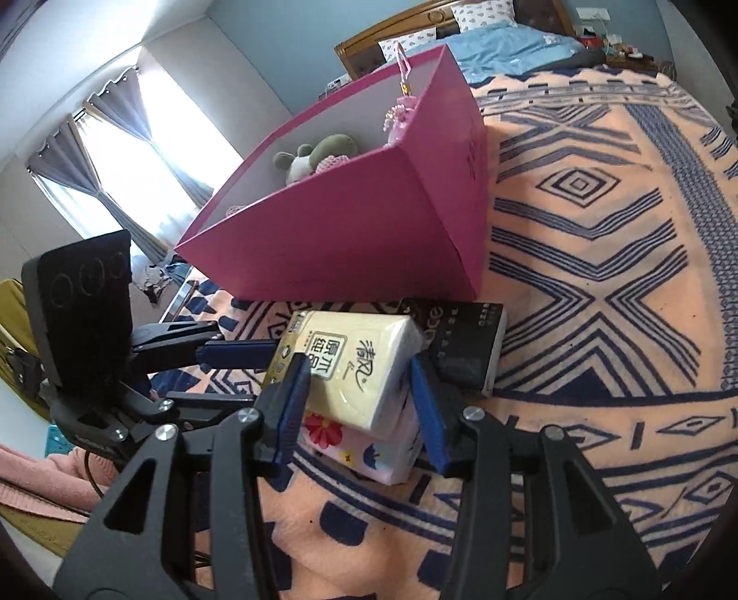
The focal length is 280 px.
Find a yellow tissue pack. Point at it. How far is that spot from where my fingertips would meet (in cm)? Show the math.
Where the fingertips would meet: at (359, 367), depth ≈ 12.9 cm
Yellow tissue pack: at (360, 369), depth ≈ 11.5 cm
Ahead = object depth - fingertip depth = 11.5 - 12.9 = -1.4 cm
Right of the fingertips ≈ 0.0 cm
Down from the fingertips ≈ -0.3 cm
Total distance = √(ahead² + right² + down²) = √((-1.4)² + 0.0² + (-0.3)²) = 1.4 cm
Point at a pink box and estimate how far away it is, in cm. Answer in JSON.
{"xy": [369, 240], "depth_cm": 14.5}
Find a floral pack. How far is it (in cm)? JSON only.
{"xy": [369, 453], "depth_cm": 11.6}
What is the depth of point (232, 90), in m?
2.041
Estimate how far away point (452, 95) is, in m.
0.158
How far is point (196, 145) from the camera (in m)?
2.049
